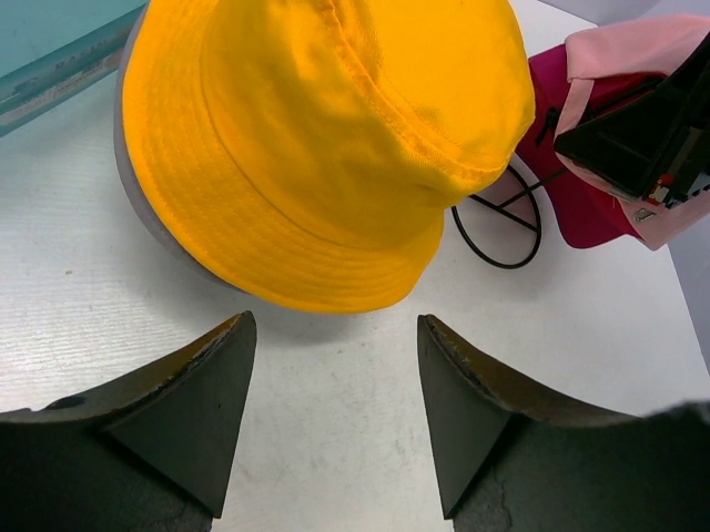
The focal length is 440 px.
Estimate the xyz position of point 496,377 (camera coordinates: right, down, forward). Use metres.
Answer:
(0.030, 0.022, 0.090)

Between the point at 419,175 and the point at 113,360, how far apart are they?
0.800 ft

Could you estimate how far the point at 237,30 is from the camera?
183mm

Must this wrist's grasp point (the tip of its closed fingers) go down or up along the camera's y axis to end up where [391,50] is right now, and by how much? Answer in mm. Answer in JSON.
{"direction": "up", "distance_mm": 101}

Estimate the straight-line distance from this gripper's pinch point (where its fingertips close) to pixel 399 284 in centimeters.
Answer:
14.0

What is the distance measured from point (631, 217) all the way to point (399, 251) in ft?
0.79

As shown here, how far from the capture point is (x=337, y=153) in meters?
0.18

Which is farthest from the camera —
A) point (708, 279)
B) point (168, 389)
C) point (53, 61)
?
point (708, 279)

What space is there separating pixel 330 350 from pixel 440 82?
251 mm

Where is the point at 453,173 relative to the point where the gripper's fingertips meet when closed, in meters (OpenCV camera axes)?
(0.048, -0.059, 0.036)

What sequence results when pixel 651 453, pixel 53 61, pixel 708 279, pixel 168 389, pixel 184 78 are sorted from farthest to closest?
pixel 708 279 > pixel 53 61 > pixel 184 78 > pixel 168 389 > pixel 651 453

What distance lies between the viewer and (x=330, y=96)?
6.65 inches

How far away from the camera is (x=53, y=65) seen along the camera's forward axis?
0.26 metres

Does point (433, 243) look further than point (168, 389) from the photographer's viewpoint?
Yes

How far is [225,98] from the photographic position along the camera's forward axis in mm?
195

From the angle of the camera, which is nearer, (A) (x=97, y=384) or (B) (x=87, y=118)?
(A) (x=97, y=384)

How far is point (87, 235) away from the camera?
30.7 cm

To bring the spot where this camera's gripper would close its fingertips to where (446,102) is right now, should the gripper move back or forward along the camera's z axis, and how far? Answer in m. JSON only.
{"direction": "forward", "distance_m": 0.026}

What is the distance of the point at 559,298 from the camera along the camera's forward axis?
0.53 meters

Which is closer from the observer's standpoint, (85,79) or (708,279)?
(85,79)

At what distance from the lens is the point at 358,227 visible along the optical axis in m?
0.22

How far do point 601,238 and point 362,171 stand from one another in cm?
36.0

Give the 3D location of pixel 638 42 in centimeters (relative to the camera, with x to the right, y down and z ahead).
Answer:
(21.5, -17.2, 32.4)

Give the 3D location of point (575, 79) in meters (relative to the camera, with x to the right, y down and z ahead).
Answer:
(0.176, -0.152, 0.342)

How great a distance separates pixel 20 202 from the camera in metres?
0.29

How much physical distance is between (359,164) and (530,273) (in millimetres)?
399

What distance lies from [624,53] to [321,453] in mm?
385
